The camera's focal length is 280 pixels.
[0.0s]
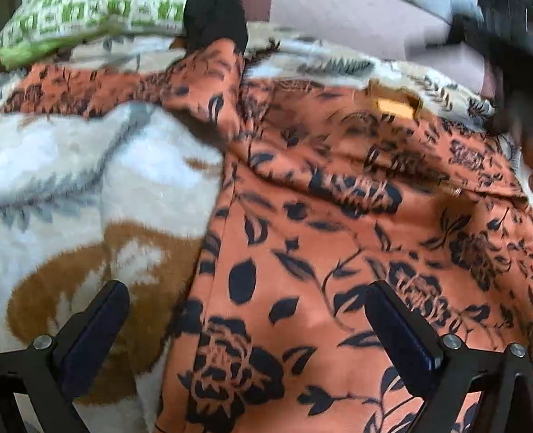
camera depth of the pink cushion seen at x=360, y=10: 487 mm
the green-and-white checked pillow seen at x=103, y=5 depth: 311 mm
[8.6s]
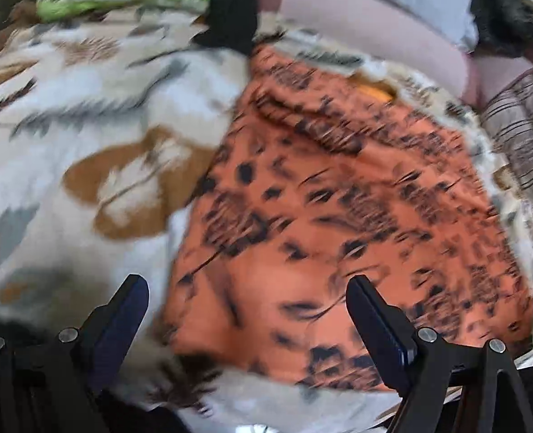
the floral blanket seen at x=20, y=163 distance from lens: 180 mm
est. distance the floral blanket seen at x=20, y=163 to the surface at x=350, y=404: 352 mm
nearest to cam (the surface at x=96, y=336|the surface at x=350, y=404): The surface at x=96, y=336
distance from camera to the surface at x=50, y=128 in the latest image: 214 mm
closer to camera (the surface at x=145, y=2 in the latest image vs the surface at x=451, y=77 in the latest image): The surface at x=145, y=2 in the latest image
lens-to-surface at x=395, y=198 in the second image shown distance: 294 mm
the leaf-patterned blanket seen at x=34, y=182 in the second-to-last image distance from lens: 190 mm
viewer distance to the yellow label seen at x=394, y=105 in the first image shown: 390 mm
